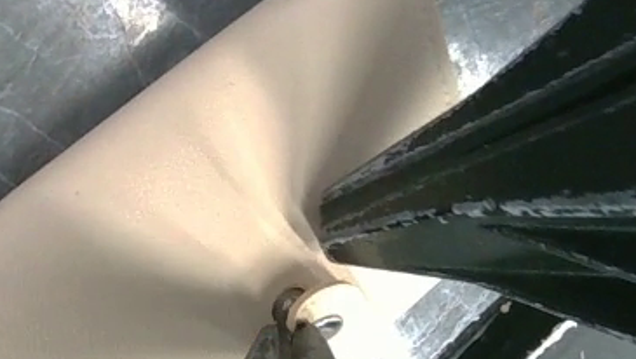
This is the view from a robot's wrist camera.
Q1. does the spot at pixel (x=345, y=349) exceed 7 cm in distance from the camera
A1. yes

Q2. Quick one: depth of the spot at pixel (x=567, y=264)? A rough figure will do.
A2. 13 cm

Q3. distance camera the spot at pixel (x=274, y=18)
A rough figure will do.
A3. 13 cm

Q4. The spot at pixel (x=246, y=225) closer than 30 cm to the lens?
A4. yes

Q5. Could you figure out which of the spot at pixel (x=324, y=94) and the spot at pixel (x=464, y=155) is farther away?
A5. the spot at pixel (x=324, y=94)

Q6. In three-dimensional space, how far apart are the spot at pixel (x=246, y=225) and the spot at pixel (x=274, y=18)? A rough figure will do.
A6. 4 cm

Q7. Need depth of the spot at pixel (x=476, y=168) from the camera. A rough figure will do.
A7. 11 cm

